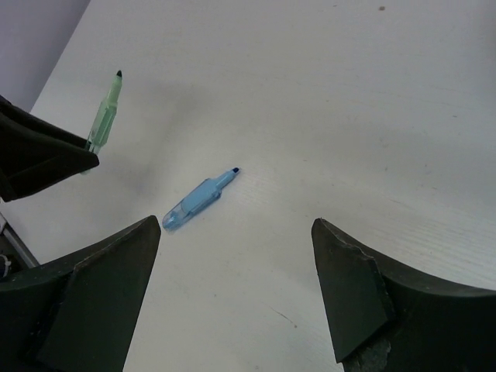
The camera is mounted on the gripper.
The axial distance from the jaws to the blue pen seen at (207,193) is 13.2 cm.
From the lens, the green pen seen at (102,124) is about 31.0 cm away.
Relative to the jaws, the side-to-side position of the blue pen seen at (207,193) is 4.1 cm to the left.
Seen from the wrist camera, the green pen seen at (102,124) is offset from the fingertips by 14.5 cm to the left.
